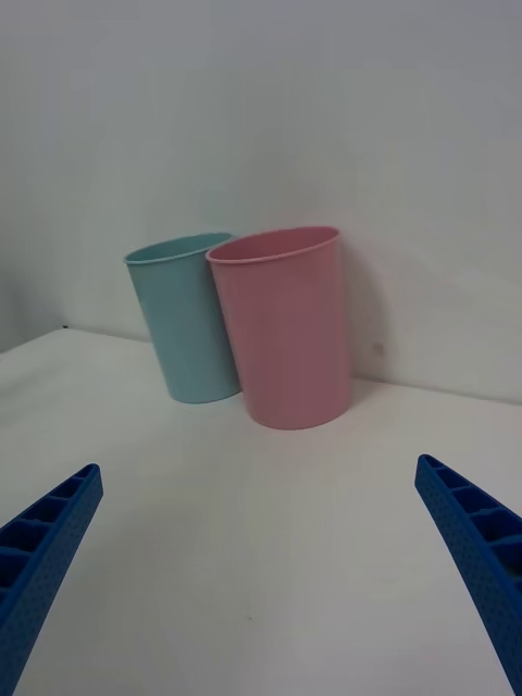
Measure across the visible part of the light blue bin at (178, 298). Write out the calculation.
Actual size ≈ 26.4 cm
Opposite edges: (177, 238), (187, 402)
Size in pixels = √((187 − 177)² + (402 − 238)²) = 164 px
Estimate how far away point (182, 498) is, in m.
0.459
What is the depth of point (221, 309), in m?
0.571
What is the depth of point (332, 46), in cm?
45.8
